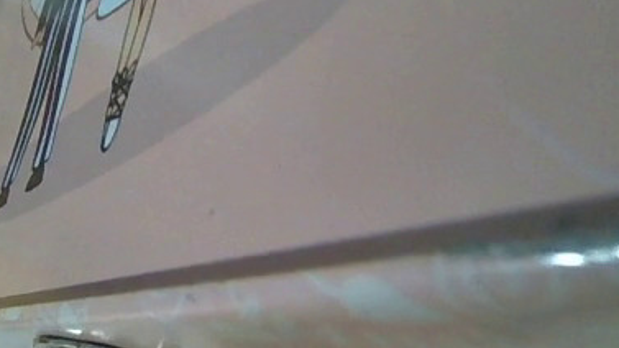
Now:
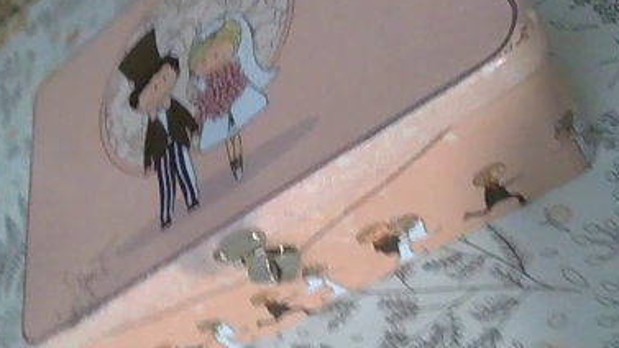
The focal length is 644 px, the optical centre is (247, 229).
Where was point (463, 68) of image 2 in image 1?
out of view
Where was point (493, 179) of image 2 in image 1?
out of view
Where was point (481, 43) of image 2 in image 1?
out of view
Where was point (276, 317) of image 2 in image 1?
hidden
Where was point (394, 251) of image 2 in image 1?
out of view
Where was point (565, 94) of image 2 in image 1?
out of view
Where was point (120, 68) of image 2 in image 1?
out of view
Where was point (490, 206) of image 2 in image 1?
out of view
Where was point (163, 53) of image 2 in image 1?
out of view
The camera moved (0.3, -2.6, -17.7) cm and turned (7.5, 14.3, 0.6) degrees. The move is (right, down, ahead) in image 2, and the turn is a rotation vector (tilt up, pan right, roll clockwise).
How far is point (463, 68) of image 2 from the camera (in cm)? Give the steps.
Match in image 1: out of view, so can't triangulate
Depth ~ 19.2 cm
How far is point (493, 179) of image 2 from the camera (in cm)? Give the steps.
Match in image 1: out of view, so can't triangulate
Depth ~ 23.6 cm
